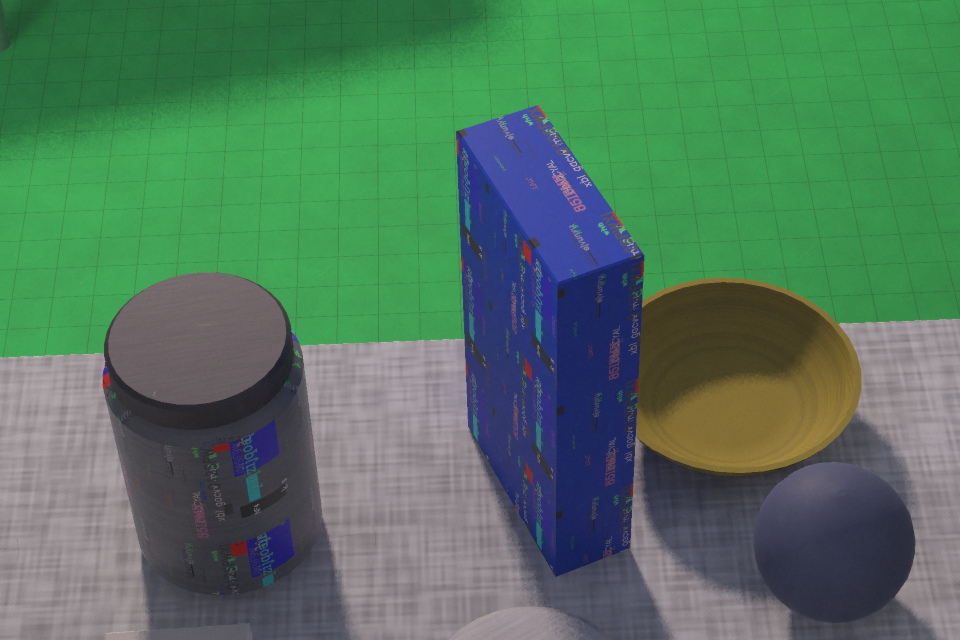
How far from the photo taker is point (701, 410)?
990 mm

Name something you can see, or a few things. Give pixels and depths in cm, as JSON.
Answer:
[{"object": "jar", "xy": [213, 432], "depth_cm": 85.0}, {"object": "bowl", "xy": [741, 377], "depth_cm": 100.2}]

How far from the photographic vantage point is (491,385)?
929 millimetres

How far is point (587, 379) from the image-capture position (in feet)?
2.771

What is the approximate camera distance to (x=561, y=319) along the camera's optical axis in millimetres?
812

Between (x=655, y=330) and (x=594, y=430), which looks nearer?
(x=594, y=430)

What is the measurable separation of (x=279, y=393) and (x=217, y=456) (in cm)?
3.5

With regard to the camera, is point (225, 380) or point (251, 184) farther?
point (251, 184)

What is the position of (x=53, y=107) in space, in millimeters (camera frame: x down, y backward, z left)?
(-209, -2121, 419)

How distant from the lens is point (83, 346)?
1908 millimetres

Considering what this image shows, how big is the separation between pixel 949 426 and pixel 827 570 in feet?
0.481

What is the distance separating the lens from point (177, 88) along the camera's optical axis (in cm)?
213.6

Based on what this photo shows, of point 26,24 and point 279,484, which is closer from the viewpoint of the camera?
point 279,484

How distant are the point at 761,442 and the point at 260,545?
23.4 cm

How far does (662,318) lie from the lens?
1.008 m

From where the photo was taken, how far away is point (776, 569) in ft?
2.899

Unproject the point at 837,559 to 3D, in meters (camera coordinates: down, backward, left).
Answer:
(0.096, -0.869, -0.144)

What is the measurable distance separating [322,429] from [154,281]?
0.996 metres
